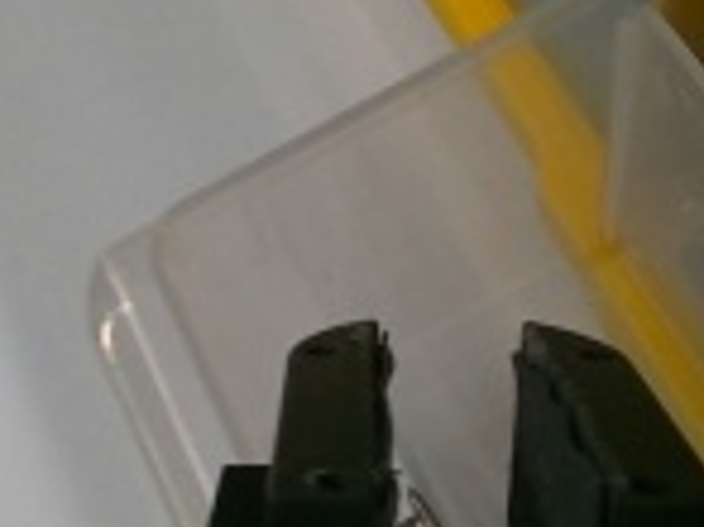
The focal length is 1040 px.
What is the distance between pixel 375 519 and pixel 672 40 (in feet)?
0.28

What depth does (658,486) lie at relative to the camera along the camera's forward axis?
75 millimetres

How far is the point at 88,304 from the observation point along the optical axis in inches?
9.61

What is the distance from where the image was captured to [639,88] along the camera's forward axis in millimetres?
147

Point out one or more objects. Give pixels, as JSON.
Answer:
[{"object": "clear drawer", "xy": [289, 270]}]

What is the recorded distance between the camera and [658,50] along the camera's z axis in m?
0.14

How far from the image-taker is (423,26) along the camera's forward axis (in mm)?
259

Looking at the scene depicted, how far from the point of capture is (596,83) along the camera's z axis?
0.15 meters

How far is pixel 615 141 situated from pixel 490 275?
0.219 feet

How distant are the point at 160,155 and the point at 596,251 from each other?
11.1cm

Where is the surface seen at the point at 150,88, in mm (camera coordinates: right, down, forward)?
(-51, -44, 265)

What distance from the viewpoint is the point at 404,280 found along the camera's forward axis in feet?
0.75

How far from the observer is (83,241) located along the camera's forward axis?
0.25 metres

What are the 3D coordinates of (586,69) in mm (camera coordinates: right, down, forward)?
(33, -27, 148)

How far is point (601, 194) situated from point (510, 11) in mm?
59
